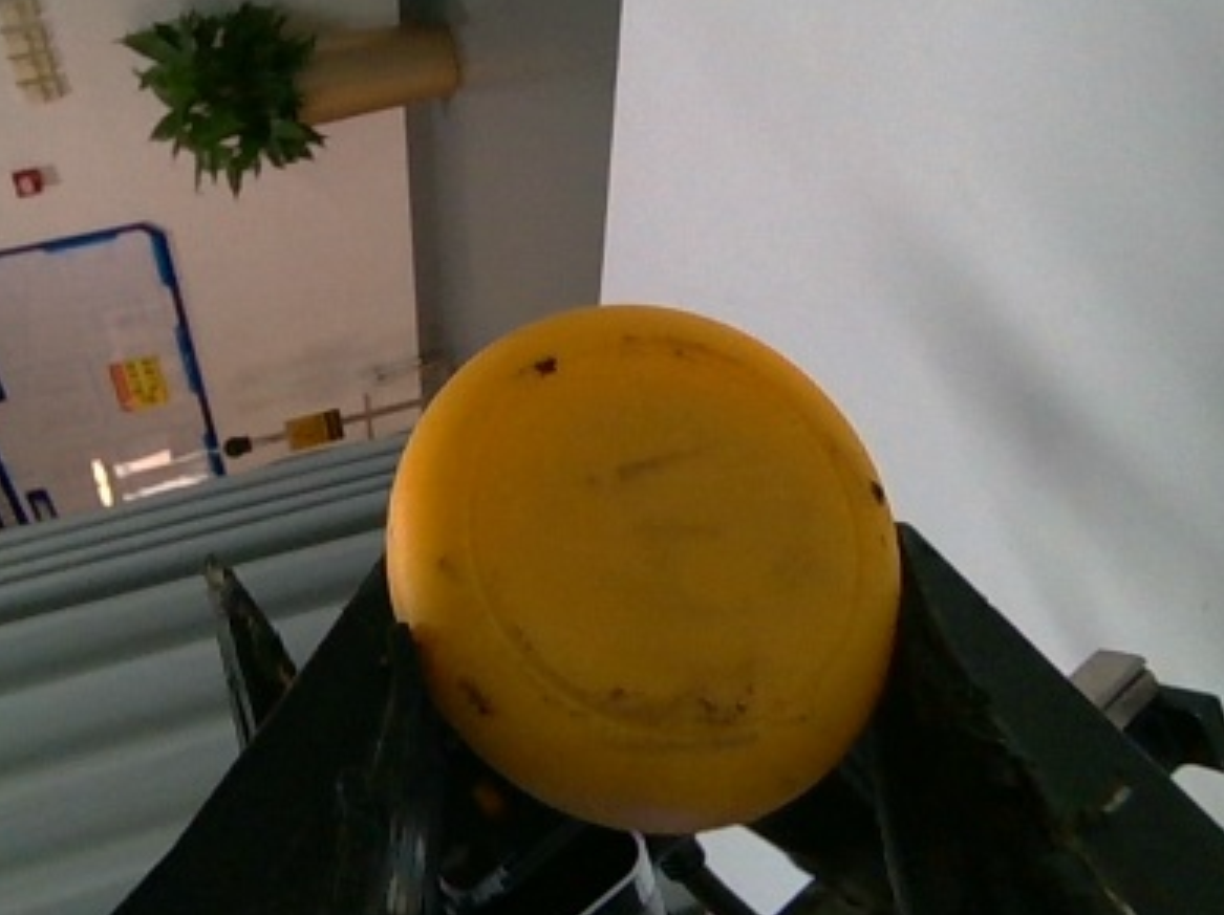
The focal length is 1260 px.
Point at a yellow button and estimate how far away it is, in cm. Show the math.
Pixel: (640, 539)
Edges: (599, 823), (685, 311)
Apparent size = sqrt((685 - 599)^2 + (823 - 311)^2) = 519 px
Actual size ≈ 3.5 cm
Depth = focal length * actual size / apparent size = 1260 * 3.5 / 519 = 8.5 cm
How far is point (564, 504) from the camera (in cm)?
8.2
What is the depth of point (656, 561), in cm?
8.1
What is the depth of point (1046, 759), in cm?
7.1
